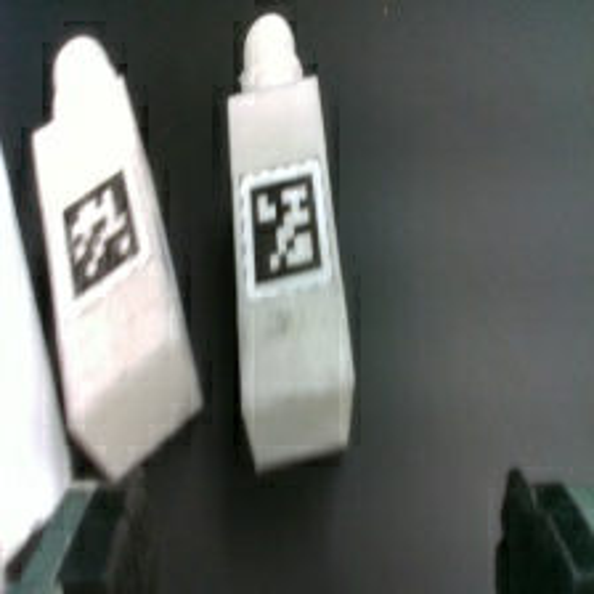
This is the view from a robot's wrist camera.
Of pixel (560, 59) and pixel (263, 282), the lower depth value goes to pixel (263, 282).
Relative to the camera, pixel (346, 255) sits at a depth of 15.7 cm.
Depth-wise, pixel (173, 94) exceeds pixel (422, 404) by 4.2 cm.
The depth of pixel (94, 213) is 12.7 cm.
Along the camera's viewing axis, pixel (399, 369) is 14.3 cm out.
